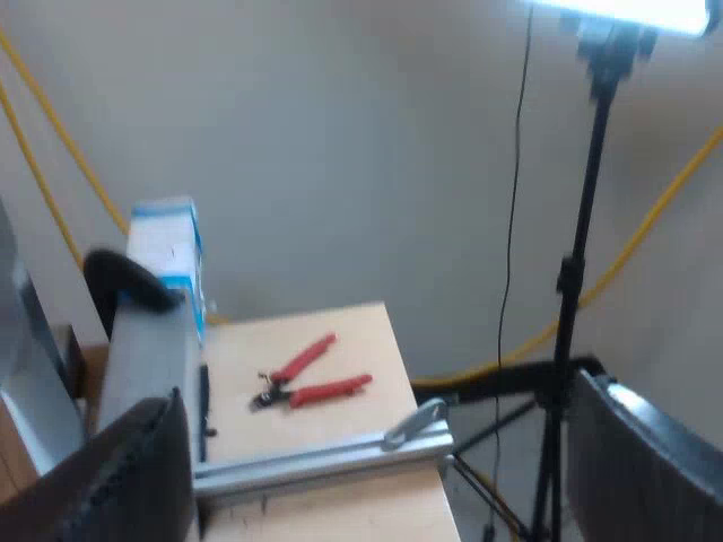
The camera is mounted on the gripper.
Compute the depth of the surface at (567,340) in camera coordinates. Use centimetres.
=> 112.5 cm
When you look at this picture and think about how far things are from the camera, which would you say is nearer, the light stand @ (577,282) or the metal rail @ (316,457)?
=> the metal rail
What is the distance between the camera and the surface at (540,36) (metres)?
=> 1.318 m
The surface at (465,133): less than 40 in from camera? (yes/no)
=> no
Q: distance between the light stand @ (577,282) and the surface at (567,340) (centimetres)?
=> 11.4 cm
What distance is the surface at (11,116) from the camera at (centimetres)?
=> 118.1 cm
